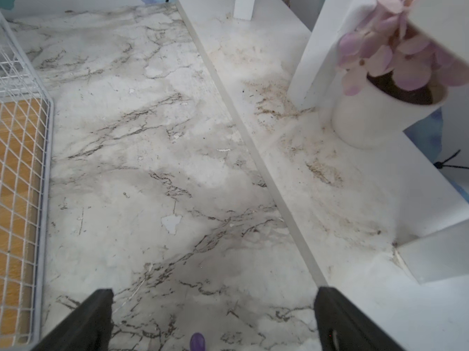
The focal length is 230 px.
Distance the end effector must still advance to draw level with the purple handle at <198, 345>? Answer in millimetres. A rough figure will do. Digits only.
15

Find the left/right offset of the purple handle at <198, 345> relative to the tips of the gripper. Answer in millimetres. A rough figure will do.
left 6

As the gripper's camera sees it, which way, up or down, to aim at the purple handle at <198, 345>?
down

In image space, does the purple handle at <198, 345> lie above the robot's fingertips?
no

